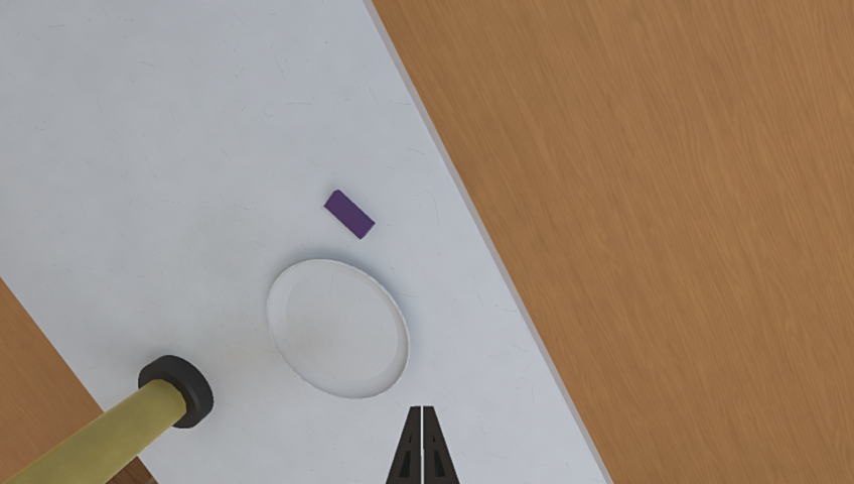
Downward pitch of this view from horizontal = 67 degrees
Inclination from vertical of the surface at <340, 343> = 90 degrees
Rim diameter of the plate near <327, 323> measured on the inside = 141 mm
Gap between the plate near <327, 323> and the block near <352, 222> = 24 mm
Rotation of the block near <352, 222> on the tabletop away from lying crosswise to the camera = 40 degrees
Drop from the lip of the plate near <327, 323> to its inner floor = 9 mm
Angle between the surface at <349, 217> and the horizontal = 1 degree
